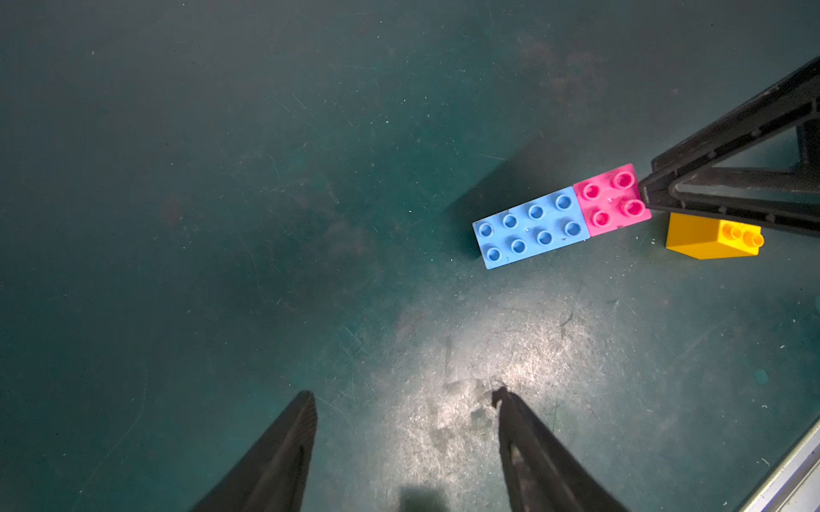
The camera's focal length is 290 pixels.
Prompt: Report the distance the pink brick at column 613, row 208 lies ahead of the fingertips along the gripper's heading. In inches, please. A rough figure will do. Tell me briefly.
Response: Something like 4 inches.

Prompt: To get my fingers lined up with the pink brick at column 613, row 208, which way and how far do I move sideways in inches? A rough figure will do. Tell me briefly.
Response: Around 5 inches right.

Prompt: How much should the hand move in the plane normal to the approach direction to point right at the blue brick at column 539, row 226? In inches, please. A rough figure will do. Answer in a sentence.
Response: It's 3 inches right and 1 inch up.

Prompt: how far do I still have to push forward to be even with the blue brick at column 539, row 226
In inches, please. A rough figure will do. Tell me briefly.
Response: Around 4 inches to go.

